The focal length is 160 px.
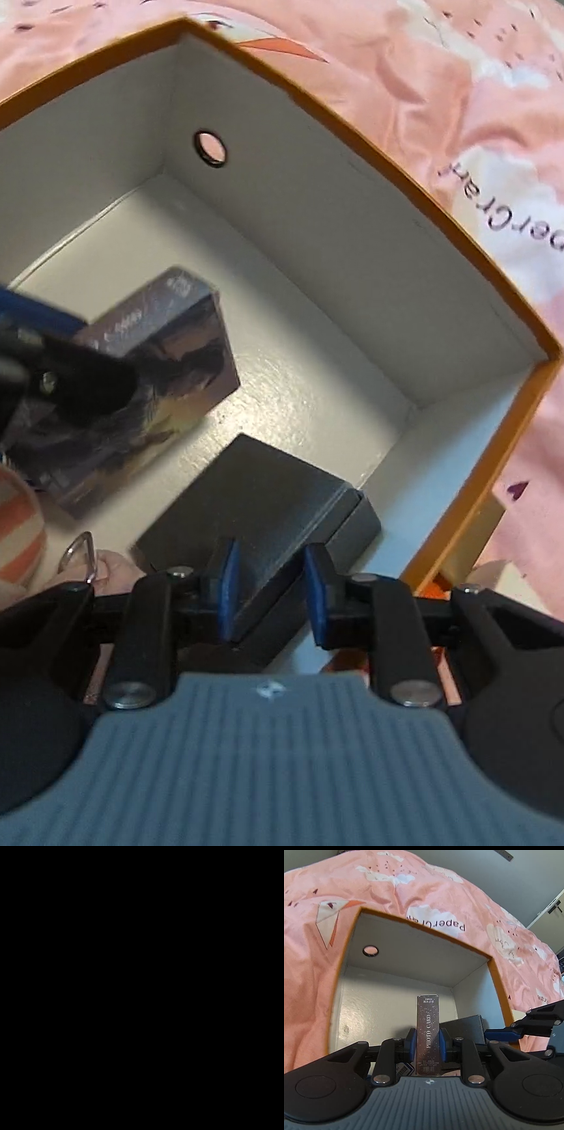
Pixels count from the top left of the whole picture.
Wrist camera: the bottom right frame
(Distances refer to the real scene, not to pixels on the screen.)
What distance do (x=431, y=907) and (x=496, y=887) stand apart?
5.542ft

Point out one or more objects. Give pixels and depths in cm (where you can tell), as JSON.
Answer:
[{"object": "orange box", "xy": [349, 940]}, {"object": "photo card box", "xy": [428, 1035], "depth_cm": 14.7}]

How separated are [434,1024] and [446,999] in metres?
0.152

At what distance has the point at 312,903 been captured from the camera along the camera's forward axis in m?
0.208

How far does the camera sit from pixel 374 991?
0.240 metres

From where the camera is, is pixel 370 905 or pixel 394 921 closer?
pixel 394 921

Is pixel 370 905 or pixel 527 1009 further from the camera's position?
pixel 527 1009

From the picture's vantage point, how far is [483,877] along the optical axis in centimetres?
143.2

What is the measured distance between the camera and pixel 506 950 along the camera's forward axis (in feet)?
1.811

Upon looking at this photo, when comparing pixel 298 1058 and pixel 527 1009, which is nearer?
pixel 298 1058

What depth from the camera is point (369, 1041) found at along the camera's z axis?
20.2cm

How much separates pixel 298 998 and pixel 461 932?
1.210 feet

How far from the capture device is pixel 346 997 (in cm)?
21.5

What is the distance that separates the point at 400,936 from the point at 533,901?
2.165 m

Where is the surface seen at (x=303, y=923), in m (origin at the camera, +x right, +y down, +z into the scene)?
(-0.179, -0.100, 0.173)

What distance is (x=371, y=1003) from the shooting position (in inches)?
9.06

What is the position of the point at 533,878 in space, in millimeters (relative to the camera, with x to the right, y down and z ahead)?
(1281, -1354, 1232)

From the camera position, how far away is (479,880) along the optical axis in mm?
1478
